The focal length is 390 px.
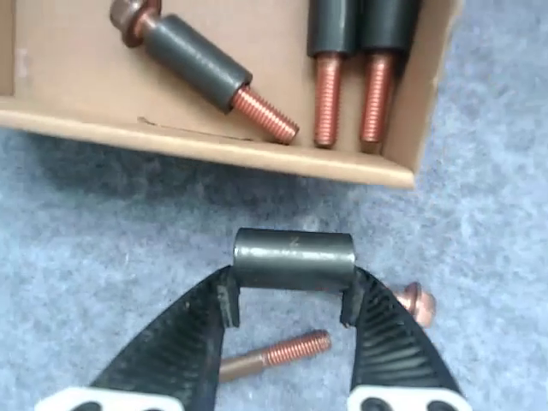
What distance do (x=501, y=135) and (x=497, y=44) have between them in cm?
3.3

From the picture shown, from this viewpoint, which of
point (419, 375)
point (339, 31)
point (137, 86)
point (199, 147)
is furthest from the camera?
point (137, 86)

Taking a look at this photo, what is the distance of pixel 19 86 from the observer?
15.2cm

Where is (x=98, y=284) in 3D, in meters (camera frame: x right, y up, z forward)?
(-0.081, -0.035, 0.170)

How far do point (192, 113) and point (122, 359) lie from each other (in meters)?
0.10

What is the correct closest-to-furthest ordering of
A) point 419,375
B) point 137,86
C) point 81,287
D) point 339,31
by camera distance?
point 419,375 < point 339,31 < point 137,86 < point 81,287

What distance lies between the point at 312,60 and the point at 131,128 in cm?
7.1

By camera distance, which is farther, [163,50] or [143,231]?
[143,231]

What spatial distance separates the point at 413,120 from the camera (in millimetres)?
112

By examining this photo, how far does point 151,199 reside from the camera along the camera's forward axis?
0.16 metres

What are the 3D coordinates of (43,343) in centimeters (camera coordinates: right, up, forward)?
(-11.1, -6.3, 17.7)

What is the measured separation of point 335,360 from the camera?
0.560 feet

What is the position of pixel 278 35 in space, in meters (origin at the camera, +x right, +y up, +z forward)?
(-0.002, 0.063, 0.144)

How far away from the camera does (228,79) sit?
0.13 metres

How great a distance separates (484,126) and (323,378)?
125 mm

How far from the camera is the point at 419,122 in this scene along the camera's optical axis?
107 mm

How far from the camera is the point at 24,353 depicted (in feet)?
0.59

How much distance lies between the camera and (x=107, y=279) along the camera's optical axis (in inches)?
6.66

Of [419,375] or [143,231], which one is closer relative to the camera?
[419,375]

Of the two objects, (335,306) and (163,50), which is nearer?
(163,50)

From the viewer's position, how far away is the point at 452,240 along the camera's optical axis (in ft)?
0.52

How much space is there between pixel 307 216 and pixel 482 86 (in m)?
0.08
